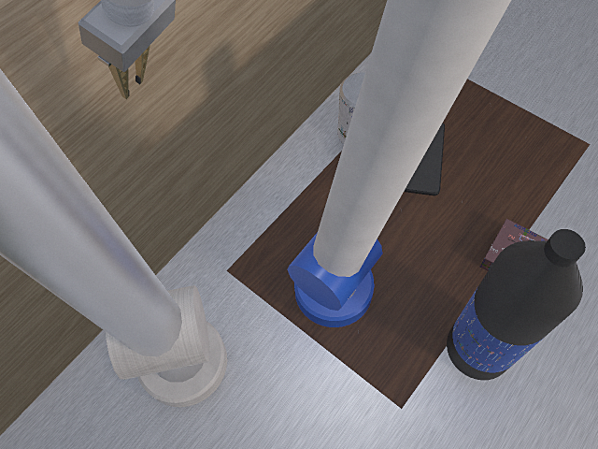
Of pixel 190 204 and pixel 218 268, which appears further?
pixel 190 204

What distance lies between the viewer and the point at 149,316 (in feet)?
1.67

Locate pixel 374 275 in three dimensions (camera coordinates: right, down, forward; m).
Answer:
(0.110, 0.074, 0.818)

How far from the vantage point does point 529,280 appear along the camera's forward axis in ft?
1.72

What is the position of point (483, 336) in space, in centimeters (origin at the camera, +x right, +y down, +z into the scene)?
(20.7, 12.5, 62.8)

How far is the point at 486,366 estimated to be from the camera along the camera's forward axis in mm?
686

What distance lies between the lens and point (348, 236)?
56.5 cm

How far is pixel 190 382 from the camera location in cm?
71.7

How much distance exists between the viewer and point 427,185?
880 millimetres

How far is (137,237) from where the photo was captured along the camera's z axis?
48.80 inches

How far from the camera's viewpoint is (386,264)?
0.83 metres

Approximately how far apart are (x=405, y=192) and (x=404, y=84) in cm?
55.0

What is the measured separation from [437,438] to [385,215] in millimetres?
346

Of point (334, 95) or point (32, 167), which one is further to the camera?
point (334, 95)

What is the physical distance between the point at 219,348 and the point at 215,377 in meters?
0.04

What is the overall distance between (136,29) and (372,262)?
0.38 metres

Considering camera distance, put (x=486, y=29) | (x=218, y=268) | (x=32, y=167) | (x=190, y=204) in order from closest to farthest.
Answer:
(x=32, y=167)
(x=486, y=29)
(x=218, y=268)
(x=190, y=204)
